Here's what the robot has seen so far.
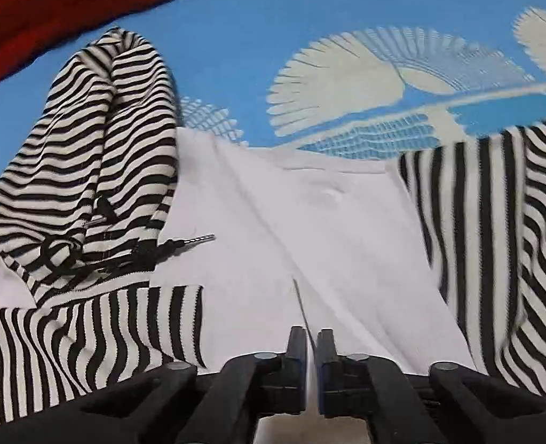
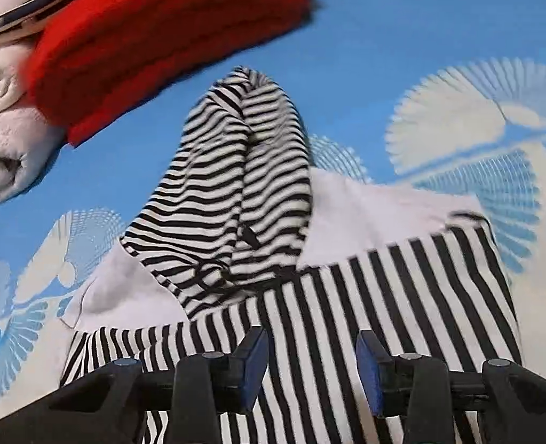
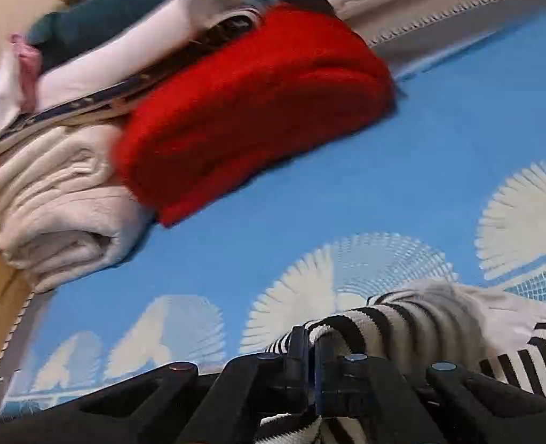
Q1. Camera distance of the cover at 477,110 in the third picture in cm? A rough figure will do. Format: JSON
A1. {"answer_cm": 58}

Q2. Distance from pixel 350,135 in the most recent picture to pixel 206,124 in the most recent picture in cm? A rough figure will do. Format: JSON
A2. {"answer_cm": 27}

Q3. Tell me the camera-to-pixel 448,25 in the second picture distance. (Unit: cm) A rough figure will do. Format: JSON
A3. {"answer_cm": 50}

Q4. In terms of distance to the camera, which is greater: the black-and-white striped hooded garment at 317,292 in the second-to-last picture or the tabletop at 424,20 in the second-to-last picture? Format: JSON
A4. {"answer": "tabletop"}

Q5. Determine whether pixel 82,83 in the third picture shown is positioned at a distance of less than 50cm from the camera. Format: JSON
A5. {"answer": false}

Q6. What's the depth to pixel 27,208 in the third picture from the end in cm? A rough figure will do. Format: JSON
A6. {"answer_cm": 33}

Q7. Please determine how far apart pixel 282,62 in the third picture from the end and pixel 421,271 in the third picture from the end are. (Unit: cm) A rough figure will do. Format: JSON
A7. {"answer_cm": 28}

